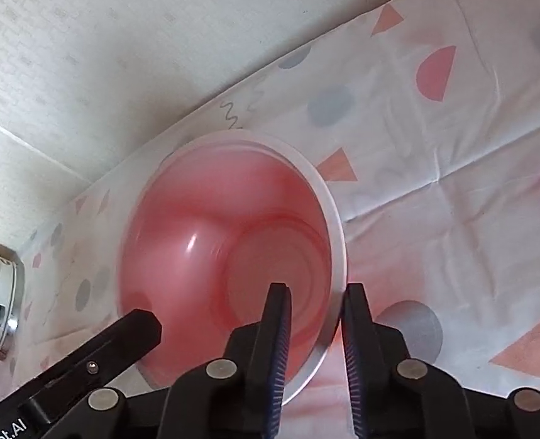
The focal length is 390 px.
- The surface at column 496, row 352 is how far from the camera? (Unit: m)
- 0.119 m
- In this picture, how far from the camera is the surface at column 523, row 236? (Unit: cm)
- 12.8 cm
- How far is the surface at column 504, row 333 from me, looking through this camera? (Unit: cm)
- 12.0 cm
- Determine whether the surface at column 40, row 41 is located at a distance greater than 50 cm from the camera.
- no
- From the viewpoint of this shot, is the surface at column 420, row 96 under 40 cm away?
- yes
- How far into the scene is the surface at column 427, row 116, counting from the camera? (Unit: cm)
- 17.9 cm
